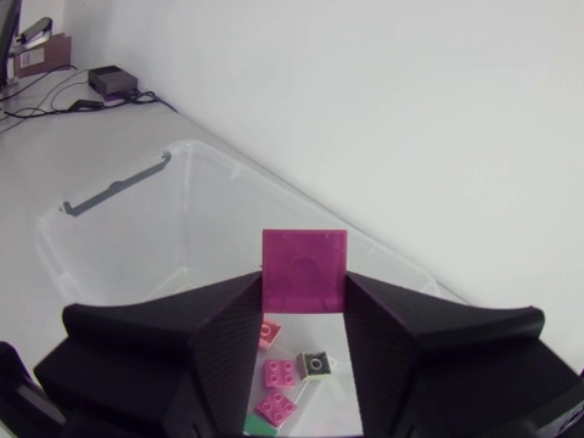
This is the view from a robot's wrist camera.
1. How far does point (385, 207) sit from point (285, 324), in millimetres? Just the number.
291
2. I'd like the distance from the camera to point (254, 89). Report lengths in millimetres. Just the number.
543
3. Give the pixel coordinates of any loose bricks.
(282, 377)
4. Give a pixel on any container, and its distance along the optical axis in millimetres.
(112, 194), 209 millimeters
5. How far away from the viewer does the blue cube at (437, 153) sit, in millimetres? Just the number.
can't see any blue cube
